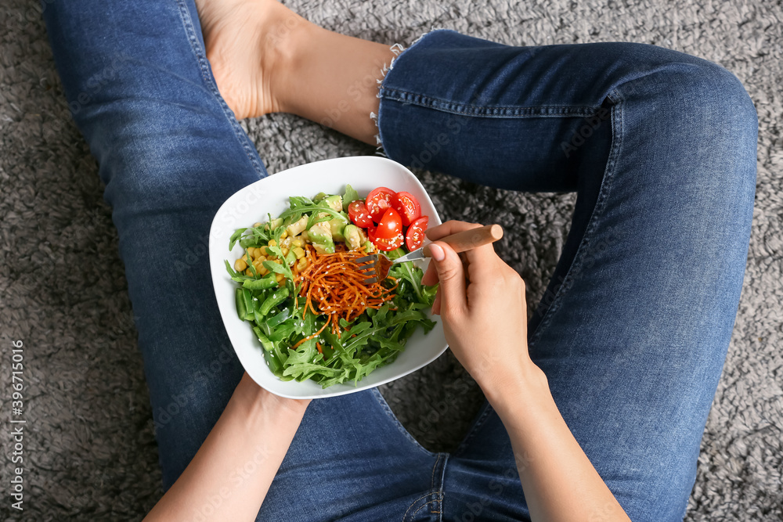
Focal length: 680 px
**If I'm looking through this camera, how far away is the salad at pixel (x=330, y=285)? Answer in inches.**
approximately 26.2 in

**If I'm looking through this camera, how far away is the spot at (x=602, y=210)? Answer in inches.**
approximately 29.1 in

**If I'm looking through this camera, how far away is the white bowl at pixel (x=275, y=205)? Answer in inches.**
approximately 27.4 in

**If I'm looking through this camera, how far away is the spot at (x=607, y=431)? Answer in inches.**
approximately 27.2 in

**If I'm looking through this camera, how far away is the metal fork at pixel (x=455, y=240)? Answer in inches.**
approximately 22.3 in

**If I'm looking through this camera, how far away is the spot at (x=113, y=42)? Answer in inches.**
approximately 31.7 in

